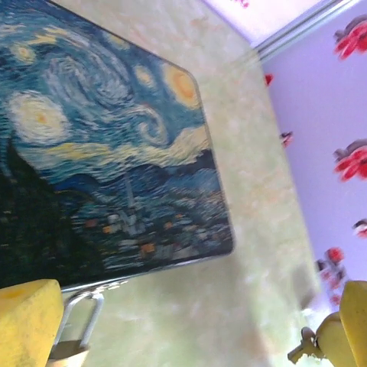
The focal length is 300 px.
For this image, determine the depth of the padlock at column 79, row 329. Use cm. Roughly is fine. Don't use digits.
twenty-two centimetres
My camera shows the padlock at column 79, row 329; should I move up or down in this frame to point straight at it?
down
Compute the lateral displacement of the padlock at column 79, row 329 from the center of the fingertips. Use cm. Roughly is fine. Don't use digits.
left: nine centimetres
